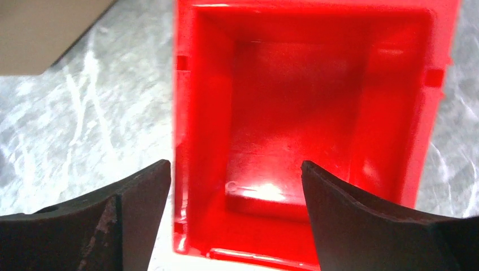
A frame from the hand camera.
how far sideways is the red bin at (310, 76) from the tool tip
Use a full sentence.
To line the gripper up with the red bin at (310, 76), it needs to move 5 cm right.

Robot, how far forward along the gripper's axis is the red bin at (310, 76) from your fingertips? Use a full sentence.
Moving straight along its axis, the tool tip reaches the level of the red bin at (310, 76) after 7 cm.

